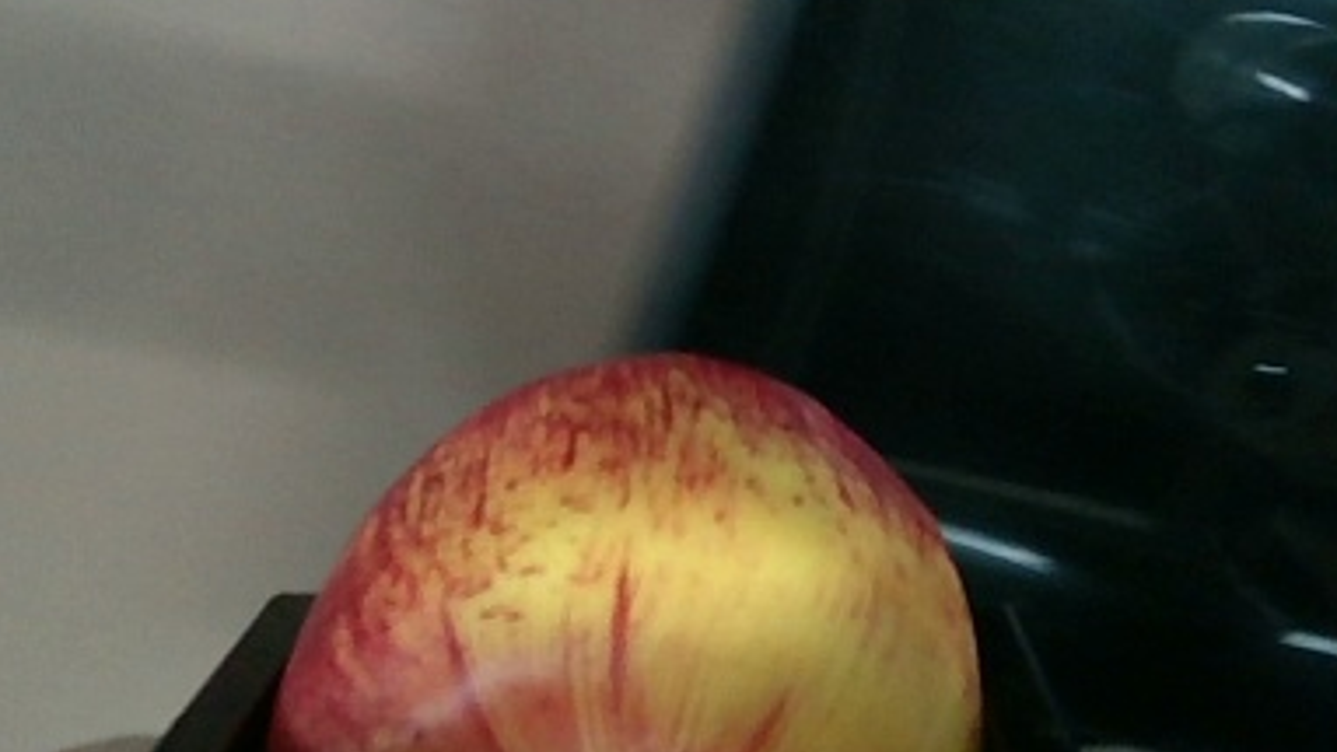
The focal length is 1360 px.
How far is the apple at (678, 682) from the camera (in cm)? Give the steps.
Actual span ≈ 6.7 cm
Edges: (281, 682), (978, 682)
Apparent span = 978 - 281 = 697 px
Distance from the camera = focal length * actual span / apparent span = 1360 * 6.7 / 697 = 13.1 cm
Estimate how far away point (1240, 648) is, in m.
0.351
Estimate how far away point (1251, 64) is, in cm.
30.0
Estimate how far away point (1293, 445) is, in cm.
33.2
